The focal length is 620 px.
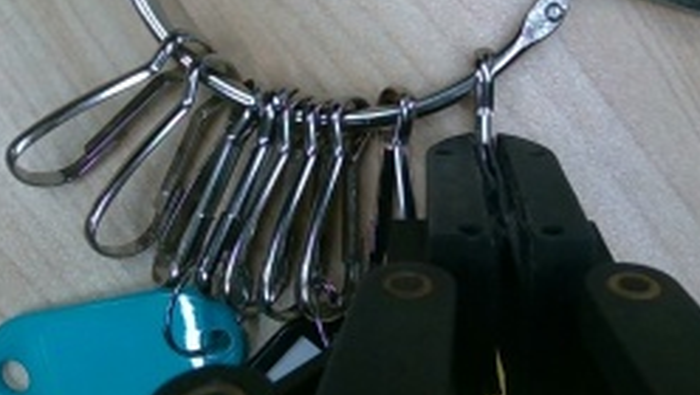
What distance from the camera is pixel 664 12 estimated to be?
0.336ft

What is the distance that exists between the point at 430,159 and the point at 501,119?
0.021 m

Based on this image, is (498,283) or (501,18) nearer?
(498,283)

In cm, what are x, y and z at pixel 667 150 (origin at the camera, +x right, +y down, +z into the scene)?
(5.8, -0.8, 10.6)

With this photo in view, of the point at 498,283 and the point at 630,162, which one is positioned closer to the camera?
the point at 498,283

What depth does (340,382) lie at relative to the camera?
58 mm

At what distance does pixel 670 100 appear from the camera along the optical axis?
0.343 feet

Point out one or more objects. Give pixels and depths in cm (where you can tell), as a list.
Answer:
- blue tag [91,359]: 11.6 cm
- ring [444,97]

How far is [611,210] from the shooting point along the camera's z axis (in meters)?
0.108

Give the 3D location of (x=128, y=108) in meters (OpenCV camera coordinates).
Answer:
(-0.038, -0.016, 0.112)

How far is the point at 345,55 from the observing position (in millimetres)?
109

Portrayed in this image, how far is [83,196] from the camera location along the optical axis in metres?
0.116

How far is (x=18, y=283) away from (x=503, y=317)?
0.087 m

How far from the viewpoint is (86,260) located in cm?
11.7

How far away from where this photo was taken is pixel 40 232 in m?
0.117

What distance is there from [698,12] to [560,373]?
7.0 cm
